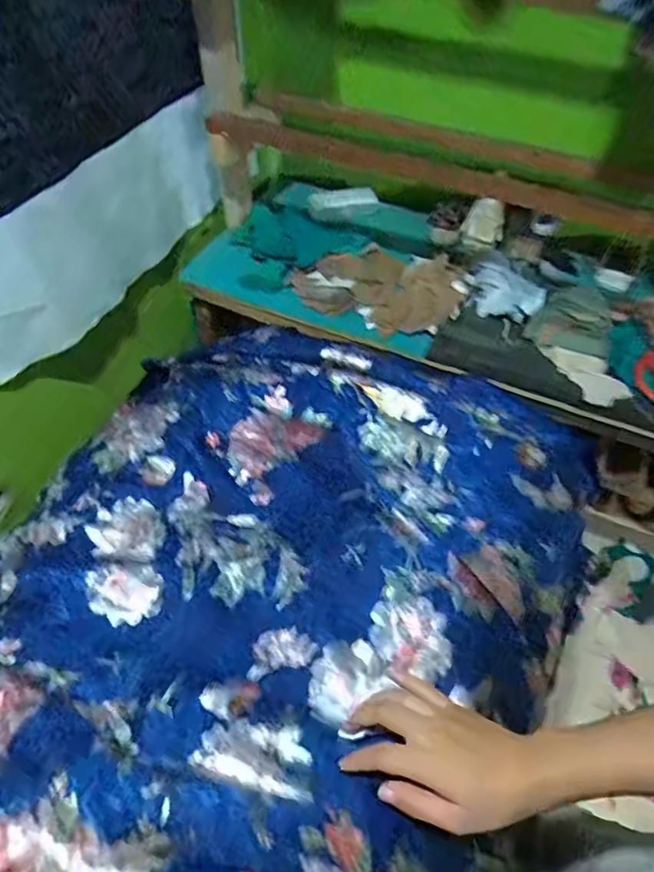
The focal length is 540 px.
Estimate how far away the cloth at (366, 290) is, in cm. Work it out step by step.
Edges: (290, 278), (462, 302)
Physical span ≈ 34.2 cm
Span in the image = √((462 - 290)² + (302 - 278)²) = 174 px
Distance = focal length · physical span / span in the image = 540 · 34.2 / 174 = 106.1 cm
